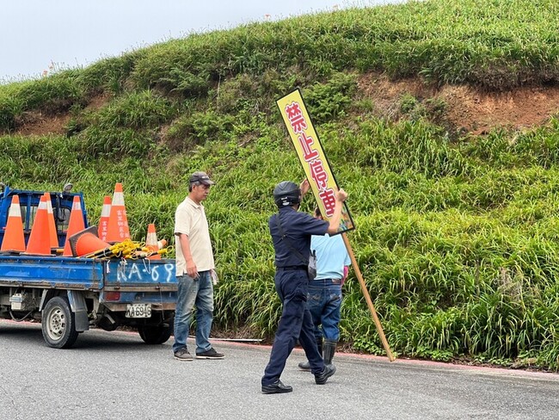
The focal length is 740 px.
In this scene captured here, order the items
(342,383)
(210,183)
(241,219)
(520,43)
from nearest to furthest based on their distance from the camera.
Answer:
(342,383)
(210,183)
(241,219)
(520,43)

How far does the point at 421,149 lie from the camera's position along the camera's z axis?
49.4 ft

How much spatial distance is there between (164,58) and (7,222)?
11667 mm

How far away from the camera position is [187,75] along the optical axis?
20703 millimetres

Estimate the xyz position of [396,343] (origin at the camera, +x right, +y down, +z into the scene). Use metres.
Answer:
(1.46, 1.66, 9.27)

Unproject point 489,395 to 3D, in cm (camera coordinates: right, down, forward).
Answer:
(186, 164, 659)

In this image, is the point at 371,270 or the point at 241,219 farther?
the point at 241,219

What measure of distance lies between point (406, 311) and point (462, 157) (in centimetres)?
581

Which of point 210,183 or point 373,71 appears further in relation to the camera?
point 373,71

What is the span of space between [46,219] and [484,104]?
31.8 ft

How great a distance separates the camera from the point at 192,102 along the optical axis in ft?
67.4

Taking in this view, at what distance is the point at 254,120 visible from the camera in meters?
18.8

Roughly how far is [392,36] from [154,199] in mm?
7335

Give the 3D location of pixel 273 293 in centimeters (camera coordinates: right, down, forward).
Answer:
(-9, 120, 1069)

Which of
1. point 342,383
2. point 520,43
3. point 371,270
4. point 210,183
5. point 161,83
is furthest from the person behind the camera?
point 161,83

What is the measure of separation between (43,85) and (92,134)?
3899 mm

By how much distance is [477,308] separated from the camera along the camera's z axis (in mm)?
8922

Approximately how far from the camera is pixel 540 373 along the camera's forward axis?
26.0 ft

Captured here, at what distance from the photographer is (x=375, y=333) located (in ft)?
31.6

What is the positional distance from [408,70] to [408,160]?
335cm

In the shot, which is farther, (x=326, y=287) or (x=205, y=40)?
(x=205, y=40)

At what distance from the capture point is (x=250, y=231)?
13.2m

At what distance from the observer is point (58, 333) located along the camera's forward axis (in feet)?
31.3
